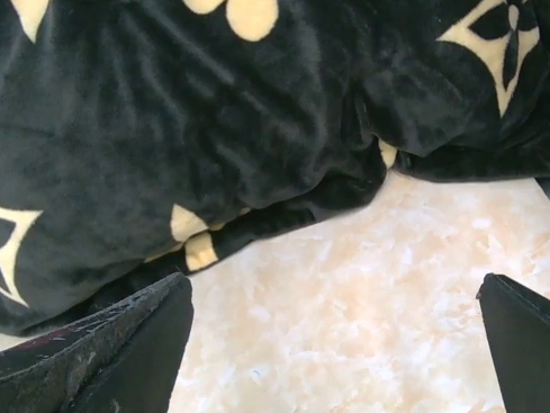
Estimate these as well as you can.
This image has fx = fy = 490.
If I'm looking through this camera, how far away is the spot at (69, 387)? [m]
Approx. 0.088 m
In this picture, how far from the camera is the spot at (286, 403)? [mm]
Approx. 415 mm
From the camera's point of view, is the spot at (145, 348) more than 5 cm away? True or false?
True
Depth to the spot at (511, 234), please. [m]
Approx. 0.416 m
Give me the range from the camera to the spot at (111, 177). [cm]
Approx. 43.6 cm
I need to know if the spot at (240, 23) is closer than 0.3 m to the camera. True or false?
False
